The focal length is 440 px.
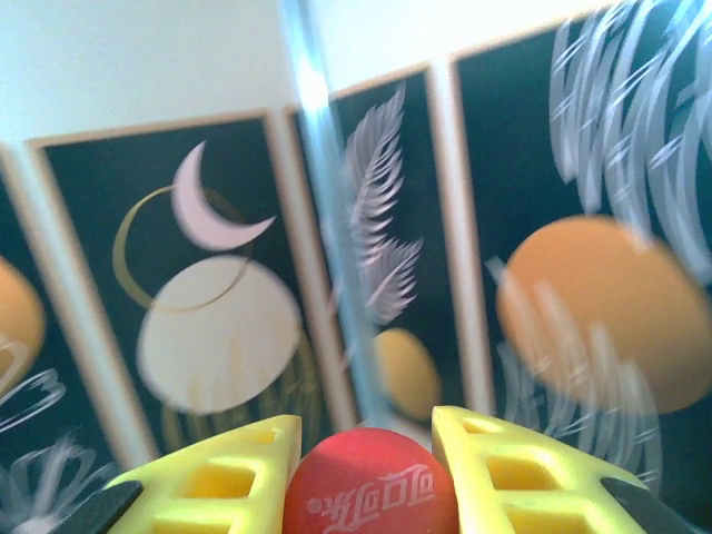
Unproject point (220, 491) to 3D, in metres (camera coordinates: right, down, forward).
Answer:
(-0.022, 0.036, 0.072)

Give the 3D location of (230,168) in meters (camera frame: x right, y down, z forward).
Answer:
(-0.192, -0.158, 0.674)

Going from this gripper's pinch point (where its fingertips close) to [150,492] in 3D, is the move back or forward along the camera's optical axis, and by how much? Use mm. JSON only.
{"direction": "back", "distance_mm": 32}

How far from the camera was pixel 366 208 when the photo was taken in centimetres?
74.0

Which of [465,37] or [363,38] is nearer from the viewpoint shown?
[465,37]

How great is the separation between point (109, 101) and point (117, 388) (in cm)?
39.1

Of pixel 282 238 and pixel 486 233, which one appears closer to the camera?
pixel 486 233

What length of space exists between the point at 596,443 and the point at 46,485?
711mm

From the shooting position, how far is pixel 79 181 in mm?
559

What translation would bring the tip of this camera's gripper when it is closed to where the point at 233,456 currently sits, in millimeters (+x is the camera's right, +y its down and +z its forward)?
(-22, -5, -23)

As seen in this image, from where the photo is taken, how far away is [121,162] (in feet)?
1.918

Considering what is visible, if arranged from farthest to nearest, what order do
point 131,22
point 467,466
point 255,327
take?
point 255,327 > point 131,22 > point 467,466

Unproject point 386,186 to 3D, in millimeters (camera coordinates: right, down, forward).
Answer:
(48, -132, 680)

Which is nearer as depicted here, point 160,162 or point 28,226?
point 28,226

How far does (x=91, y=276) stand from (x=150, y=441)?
26.3cm

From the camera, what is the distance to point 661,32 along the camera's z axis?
1.154 ft

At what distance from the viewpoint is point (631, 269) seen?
1.408 feet

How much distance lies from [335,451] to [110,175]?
61.5 cm

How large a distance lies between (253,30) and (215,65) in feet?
0.282

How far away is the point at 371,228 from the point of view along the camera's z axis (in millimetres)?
749

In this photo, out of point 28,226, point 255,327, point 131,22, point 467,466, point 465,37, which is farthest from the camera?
point 255,327

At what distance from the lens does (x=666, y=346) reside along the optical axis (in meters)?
0.425

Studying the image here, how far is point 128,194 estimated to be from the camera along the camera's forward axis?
1.949 feet

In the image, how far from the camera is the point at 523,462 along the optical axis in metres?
0.069

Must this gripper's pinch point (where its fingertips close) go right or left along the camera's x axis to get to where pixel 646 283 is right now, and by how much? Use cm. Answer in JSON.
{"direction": "right", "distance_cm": 28.0}

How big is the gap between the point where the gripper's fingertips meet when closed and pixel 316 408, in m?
0.772

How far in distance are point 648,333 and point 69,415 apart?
70.8 cm
